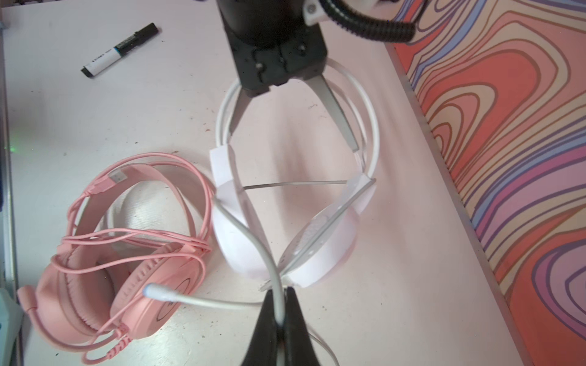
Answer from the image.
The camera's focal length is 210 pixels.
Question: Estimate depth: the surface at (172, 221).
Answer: I'd say 0.325 m.

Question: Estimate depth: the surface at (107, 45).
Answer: I'd say 0.374 m.

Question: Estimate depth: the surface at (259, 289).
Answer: I'd say 0.319 m.

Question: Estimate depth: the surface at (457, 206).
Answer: I'd say 0.400 m.

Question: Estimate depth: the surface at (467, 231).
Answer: I'd say 0.387 m.

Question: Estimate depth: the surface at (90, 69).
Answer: I'd say 0.347 m.

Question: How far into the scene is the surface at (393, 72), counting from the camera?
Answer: It's 0.441 m away.

